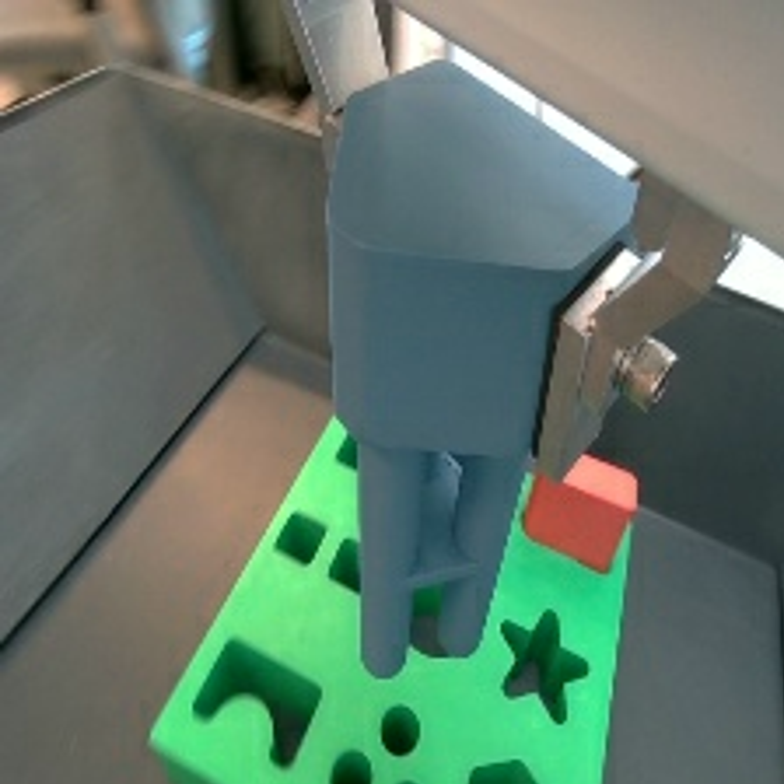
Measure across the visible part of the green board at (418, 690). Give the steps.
True size ≈ 22.9 cm
Edge pixels: (220, 610), (600, 763)
Size in pixels = √((600 - 220)² + (763 - 610)²) = 410 px
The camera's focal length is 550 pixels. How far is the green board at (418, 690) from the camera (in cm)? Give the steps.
Distance from the camera = focal length · true size / size in pixels = 550 · 22.9 / 410 = 30.7 cm
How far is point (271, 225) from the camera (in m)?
0.497
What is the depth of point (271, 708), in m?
0.343
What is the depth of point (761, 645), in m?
0.413
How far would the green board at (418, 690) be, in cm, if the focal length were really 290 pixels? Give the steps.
Distance from the camera = focal length · true size / size in pixels = 290 · 22.9 / 410 = 16.2 cm
